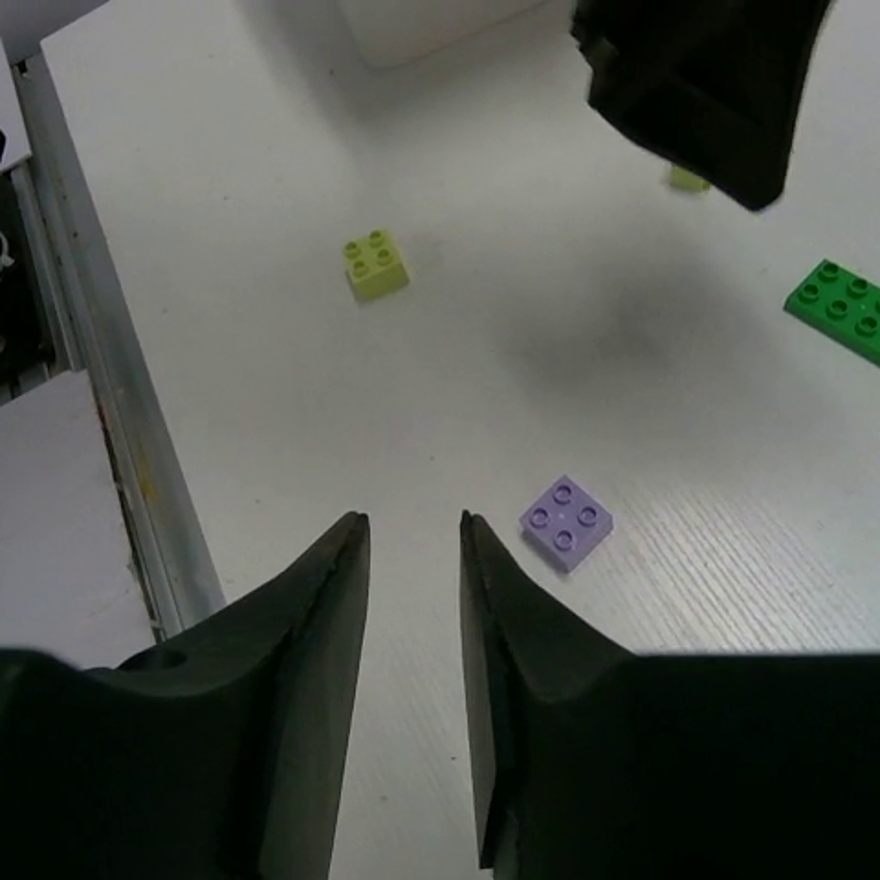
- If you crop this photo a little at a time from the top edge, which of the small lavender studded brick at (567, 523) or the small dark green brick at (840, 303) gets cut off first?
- The small dark green brick
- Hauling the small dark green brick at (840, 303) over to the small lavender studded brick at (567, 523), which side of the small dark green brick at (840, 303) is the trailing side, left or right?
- Right
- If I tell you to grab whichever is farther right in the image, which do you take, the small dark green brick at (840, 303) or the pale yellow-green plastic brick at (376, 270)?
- The small dark green brick
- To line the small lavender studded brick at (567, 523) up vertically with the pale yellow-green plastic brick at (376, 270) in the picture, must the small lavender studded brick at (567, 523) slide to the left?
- Yes
